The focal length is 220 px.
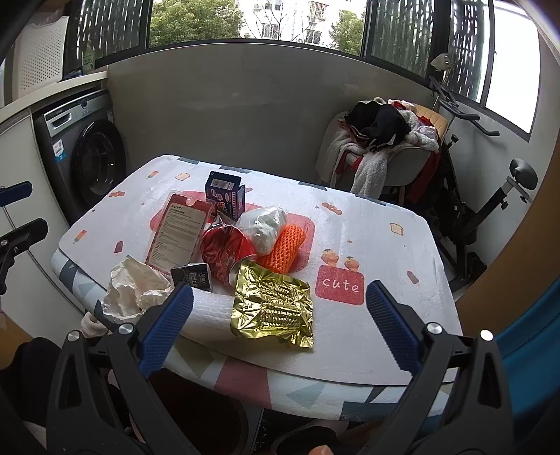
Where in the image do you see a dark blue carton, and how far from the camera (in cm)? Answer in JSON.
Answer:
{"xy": [223, 196], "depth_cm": 44.9}

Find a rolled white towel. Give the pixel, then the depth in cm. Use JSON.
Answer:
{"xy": [210, 315], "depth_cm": 26.3}

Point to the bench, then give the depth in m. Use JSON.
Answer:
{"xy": [402, 245], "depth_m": 0.477}

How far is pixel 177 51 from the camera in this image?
773 mm

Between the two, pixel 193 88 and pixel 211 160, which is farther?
pixel 211 160

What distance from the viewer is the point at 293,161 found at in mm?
1408

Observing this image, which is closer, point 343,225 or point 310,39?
point 343,225

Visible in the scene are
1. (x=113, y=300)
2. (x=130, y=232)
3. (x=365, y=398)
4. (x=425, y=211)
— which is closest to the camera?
(x=365, y=398)

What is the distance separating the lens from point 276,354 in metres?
0.274

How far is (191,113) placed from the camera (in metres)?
1.050

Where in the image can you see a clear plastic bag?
(262, 228)

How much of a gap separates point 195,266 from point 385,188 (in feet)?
3.561

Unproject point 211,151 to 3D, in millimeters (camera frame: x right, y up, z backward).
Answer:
(-431, 456, -1246)

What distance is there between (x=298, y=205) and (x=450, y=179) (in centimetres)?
113.7

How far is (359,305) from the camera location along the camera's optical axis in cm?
34.6

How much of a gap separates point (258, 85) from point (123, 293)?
118.0 centimetres

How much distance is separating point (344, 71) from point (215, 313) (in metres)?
1.385

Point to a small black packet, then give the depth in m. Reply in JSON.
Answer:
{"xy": [193, 276], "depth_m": 0.327}

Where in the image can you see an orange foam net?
(287, 249)

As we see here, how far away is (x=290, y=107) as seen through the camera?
1155 mm

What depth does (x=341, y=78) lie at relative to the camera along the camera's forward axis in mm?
1058

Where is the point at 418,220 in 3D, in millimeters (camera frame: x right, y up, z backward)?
(427, 11, -567)

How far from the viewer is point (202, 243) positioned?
1.170 ft
